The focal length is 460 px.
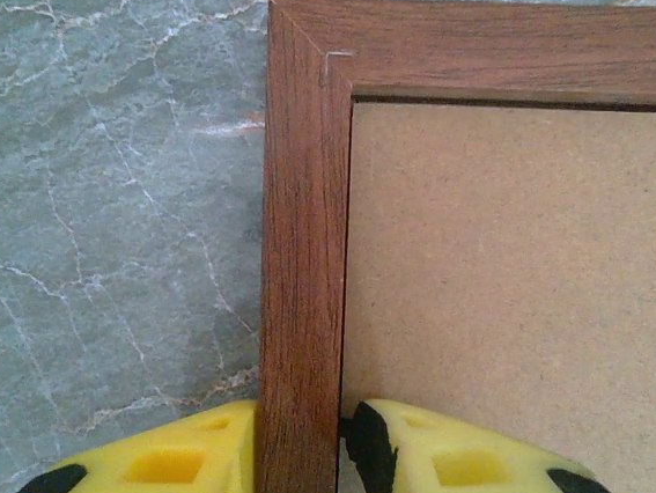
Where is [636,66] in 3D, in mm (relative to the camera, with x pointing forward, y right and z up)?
(83, 55, 32)

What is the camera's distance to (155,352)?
9.7 cm

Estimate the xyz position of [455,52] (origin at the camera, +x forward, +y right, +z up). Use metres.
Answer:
(0.081, 0.022, 0.034)

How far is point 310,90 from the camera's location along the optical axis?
8.1cm

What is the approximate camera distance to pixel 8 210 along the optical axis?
0.094 meters

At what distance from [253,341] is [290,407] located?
18mm

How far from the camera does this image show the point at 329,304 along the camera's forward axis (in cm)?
8.4

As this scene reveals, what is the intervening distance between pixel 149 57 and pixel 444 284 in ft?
0.253

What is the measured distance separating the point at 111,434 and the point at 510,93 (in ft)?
0.354

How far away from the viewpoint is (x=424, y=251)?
3.69 inches

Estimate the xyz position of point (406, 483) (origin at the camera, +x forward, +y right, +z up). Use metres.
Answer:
(0.061, 0.011, -0.032)

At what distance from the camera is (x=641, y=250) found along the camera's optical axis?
9.6cm

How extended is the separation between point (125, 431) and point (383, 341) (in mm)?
60

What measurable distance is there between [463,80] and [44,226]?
0.292 ft

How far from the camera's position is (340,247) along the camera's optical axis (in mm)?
83

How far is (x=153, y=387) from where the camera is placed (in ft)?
0.320

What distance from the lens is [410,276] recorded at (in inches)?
3.70
